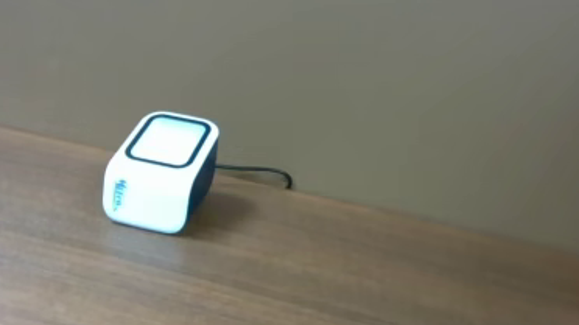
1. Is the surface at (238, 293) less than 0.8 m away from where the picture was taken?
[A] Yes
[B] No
A
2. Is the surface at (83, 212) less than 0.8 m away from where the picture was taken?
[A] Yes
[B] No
A
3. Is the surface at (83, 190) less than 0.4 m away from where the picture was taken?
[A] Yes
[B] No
B
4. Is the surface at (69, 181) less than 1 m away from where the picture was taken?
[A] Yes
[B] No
A
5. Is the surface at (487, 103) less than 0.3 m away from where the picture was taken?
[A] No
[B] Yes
A
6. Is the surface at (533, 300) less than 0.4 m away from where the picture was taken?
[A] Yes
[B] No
B
